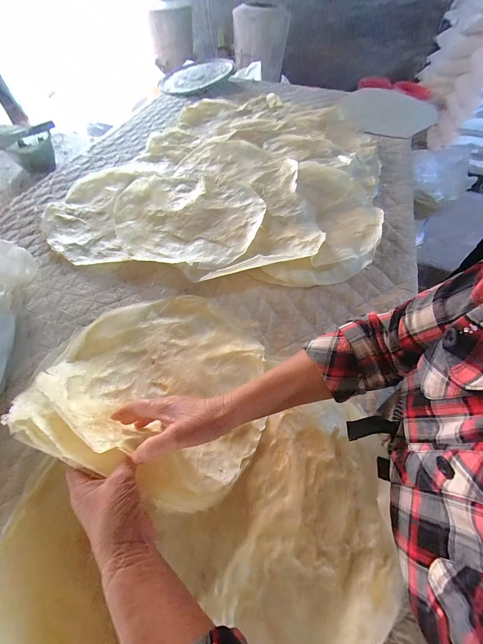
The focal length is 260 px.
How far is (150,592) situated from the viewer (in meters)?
0.217

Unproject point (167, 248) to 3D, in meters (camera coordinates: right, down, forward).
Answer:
(-0.168, -0.167, 0.588)

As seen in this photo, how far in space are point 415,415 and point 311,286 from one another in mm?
358

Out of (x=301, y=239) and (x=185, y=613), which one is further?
(x=301, y=239)

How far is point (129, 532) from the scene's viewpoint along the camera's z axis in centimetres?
24.2

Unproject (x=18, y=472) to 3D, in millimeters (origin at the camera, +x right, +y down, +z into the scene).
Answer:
(-330, 222, 381)

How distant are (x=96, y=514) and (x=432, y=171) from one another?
1.706 meters

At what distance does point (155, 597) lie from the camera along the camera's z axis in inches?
8.49

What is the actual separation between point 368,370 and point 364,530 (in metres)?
0.221

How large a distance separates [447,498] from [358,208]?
690 millimetres

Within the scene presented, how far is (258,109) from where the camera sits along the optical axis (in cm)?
97.4

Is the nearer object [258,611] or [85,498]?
[85,498]

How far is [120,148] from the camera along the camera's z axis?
844 mm

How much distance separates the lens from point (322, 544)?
0.328 m

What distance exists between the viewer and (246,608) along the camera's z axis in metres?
0.292

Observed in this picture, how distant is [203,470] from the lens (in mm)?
360

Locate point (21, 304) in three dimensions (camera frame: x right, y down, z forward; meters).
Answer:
(-0.454, -0.036, 0.533)

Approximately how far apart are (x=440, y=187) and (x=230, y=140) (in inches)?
41.73

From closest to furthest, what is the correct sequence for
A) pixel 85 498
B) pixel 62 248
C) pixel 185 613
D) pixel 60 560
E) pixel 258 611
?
pixel 185 613 → pixel 85 498 → pixel 258 611 → pixel 60 560 → pixel 62 248

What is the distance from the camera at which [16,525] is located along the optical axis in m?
0.334

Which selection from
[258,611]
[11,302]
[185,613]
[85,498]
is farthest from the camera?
[11,302]

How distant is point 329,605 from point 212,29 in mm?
2786

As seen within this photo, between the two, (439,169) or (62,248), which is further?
(439,169)
